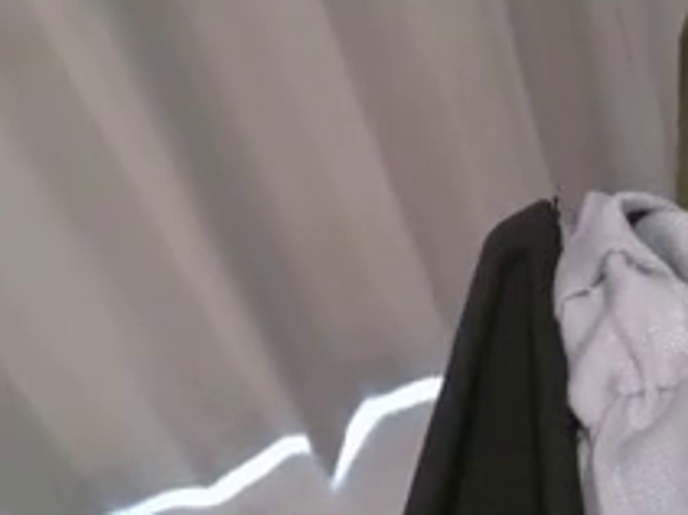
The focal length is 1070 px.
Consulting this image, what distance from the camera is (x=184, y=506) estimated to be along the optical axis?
1.634 metres

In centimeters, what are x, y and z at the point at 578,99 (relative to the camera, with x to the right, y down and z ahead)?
(32.2, -21.4, 142.2)

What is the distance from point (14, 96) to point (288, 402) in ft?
1.861

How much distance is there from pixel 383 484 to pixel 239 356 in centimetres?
27.5

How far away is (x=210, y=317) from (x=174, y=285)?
2.92 inches

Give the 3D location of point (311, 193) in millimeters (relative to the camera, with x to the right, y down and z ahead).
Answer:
(-38, -83, 1443)

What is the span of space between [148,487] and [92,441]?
0.122 meters

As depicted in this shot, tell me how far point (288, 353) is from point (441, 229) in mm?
278

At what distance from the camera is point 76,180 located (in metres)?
1.346

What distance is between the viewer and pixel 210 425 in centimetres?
160.6

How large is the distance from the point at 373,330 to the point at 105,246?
416mm

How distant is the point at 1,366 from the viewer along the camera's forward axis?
1.471 metres

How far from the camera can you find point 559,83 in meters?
1.402

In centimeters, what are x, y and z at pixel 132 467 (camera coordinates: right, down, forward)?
(-30.7, 31.4, 162.3)

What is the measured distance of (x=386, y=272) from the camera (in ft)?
5.055

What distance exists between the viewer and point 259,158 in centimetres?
139.1

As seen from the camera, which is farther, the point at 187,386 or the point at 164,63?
the point at 187,386

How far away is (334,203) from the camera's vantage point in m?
1.455

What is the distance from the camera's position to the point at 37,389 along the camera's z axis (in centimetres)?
151.0

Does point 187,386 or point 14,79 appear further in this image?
point 187,386
